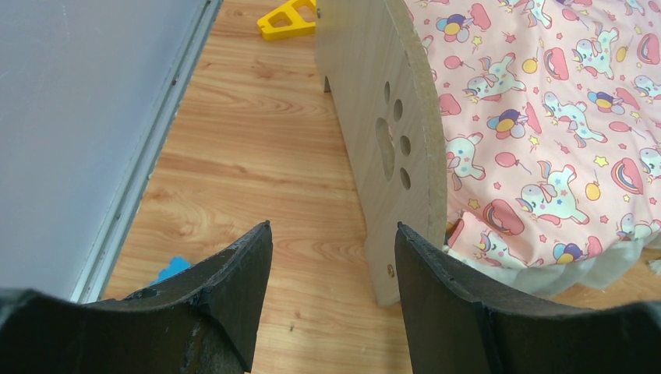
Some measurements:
Prompt: how far ahead along the gripper direction is the pink unicorn quilt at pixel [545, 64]
Roughly is fine.
Response: 9 inches.

Prompt: What side-to-side motion aligns the claw with the pink unicorn quilt? Roughly is fine.
Response: Right 8 inches.

